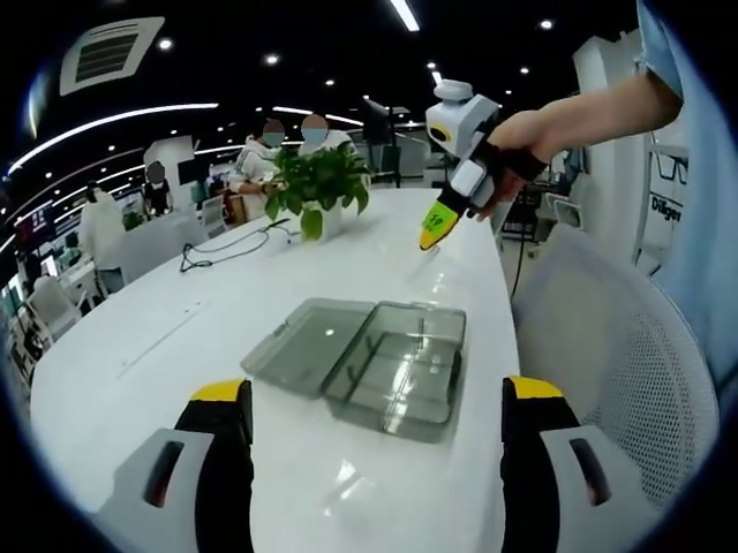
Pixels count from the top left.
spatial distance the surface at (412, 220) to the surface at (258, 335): 70.3 cm
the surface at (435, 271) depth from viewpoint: 50.0 cm
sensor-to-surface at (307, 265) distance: 57.9 cm
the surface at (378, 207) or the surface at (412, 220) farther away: the surface at (378, 207)
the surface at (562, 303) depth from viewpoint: 25.0 cm
